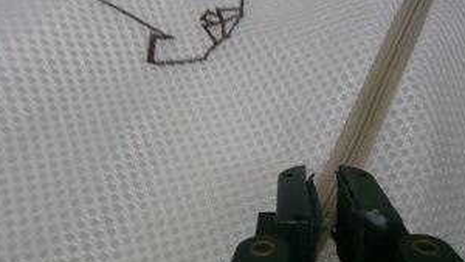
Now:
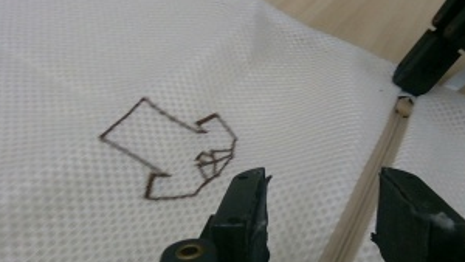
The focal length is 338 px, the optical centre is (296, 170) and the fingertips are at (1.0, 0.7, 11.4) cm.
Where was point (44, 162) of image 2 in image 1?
[25, 18]
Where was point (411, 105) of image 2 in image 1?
out of view
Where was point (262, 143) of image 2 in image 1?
out of view
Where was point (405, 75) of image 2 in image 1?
out of view
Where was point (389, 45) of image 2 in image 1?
out of view
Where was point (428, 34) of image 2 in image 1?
out of view
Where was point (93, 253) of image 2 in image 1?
[101, 119]
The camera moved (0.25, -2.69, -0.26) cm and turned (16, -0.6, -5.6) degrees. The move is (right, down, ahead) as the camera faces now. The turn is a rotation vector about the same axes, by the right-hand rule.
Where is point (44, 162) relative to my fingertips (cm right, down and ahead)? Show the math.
In image 1: (25, 18)
Lens distortion: small
Without the rotation = (25, 18) rotated by (-16, 0.6, 5.6) degrees = (64, 99)
Disparity in y = 99 − 162 = -63 px
Pixels from centre = 99 − 170 = -71 px
Depth = (focal length × move down − pixels from centre × move ahead) ÷ disparity = (338 × (-2.69) − (-71) × (-0.26)) ÷ (-63) = (-909.22 − 18.46) ÷ (-63) = -927.68 ÷ (-63) = 14.7 cm
Right of the camera = (x − centre x) × depth ÷ focal length = (44 − 296) × 14.7 ÷ 338 = -11.0 cm
Down from the camera = (y − centre y) × depth ÷ focal length = (162 − 170) × 14.7 ÷ 338 = -0.3 cm
Offset = (right, down, depth) − fingertips = (-11.0, -0.3, 14.7) − (1.0, 0.7, 11.4) = (-12.0, -1.0, 3.3) cm
If I closed now, would that point be between the fingertips? no
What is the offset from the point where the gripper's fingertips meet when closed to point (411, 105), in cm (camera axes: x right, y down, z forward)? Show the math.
In image 1: out of view, so can't triangulate
Depth ≈ 22.4 cm
Right of the camera = (x − centre x) × depth ÷ focal length = (411 − 296) × 22.4 ÷ 338 = 7.6 cm
Down from the camera = (y − centre y) × depth ÷ focal length = (105 − 170) × 22.4 ÷ 338 = -4.3 cm
Offset = (right, down, depth) − fingertips = (7.6, -4.3, 22.4) − (1.0, 0.7, 11.4) = (6.6, -5.0, 11.0) cm
If I closed now, would that point be between the fingertips? no
